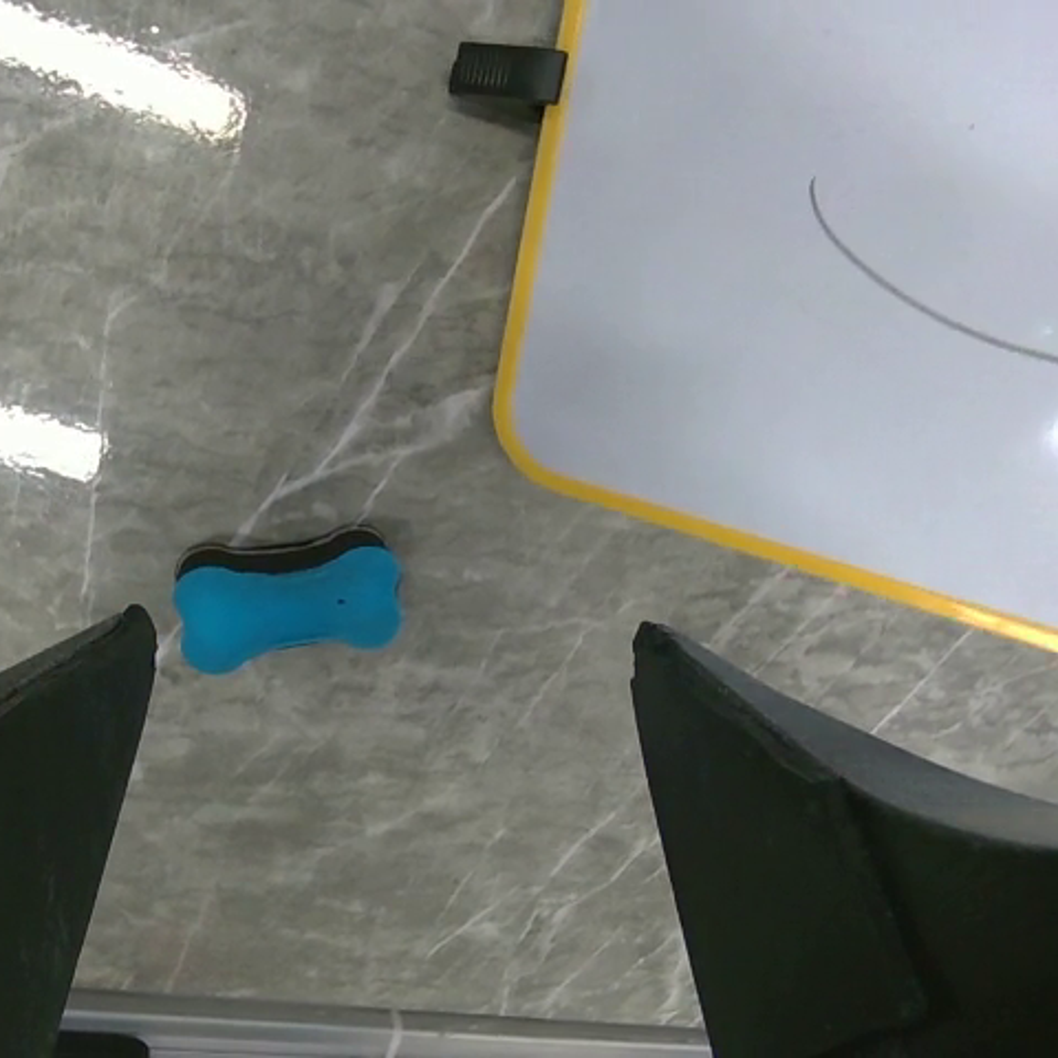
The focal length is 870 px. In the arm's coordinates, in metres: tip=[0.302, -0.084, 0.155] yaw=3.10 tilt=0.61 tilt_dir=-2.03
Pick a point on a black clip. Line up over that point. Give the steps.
Black clip: at (488, 71)
Where the gripper would land: (290, 448)
Offset right in the image: about 0.054 m
Offset up in the image: about 0.109 m
Image right, in the arm's axes = (cos(yaw), sin(yaw)) = (cos(3.10), sin(3.10)) = (-0.999, 0.042)
Image up, in the arm's axes = (-sin(yaw), cos(yaw)) = (-0.042, -0.999)
Move = offset right * image right + offset up * image up = 0.054 * (-0.999, 0.042) + 0.109 * (-0.042, -0.999) = (-0.059, -0.107) m
Target = tip + move = (0.302, -0.084) + (-0.059, -0.107) = (0.243, -0.191) m
Distance to move = sqrt((-0.059)^2 + (-0.107)^2) = 0.122 m
Lined up before the move (within 0.02 m)? 0.122 >= 0.02, so no
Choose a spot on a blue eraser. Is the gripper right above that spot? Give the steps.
Blue eraser: at (247, 605)
Where the gripper would land: (290, 448)
Offset right in the image: about -0.018 m
Offset up in the image: about -0.045 m
Image right, in the arm's axes = (cos(yaw), sin(yaw)) = (cos(3.10), sin(3.10)) = (-0.999, 0.042)
Image up, in the arm's axes = (-sin(yaw), cos(yaw)) = (-0.042, -0.999)
Move = offset right * image right + offset up * image up = -0.018 * (-0.999, 0.042) + (-0.045) * (-0.042, -0.999) = (0.020, 0.044) m
Target = tip + move = (0.302, -0.084) + (0.020, 0.044) = (0.322, -0.040) m
Distance to move = sqrt(0.020^2 + 0.044^2) = 0.048 m
Lined up (within 0.02 m)? 0.048 >= 0.02, so no
